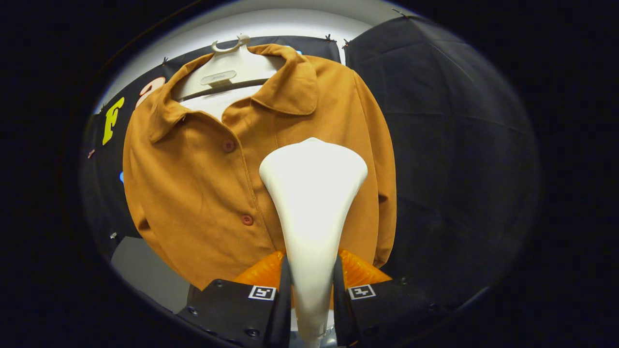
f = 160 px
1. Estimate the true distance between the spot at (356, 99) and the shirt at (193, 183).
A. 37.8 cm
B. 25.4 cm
B
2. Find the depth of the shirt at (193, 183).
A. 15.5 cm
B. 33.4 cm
A
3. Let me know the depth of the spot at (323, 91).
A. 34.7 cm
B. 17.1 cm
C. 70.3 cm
B
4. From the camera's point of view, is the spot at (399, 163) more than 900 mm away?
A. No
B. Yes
A
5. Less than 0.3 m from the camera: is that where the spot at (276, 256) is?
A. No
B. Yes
B
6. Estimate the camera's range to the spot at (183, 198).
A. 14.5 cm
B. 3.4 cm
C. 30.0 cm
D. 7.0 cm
A
